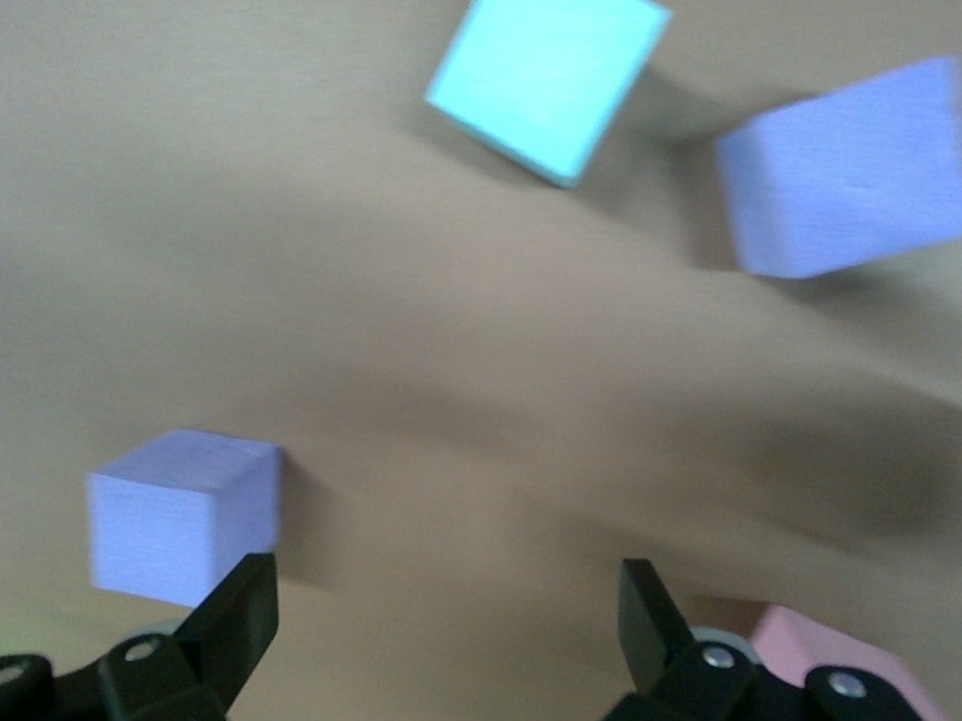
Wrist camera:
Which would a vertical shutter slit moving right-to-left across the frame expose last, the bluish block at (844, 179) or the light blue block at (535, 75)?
the light blue block

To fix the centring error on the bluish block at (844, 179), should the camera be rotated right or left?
right

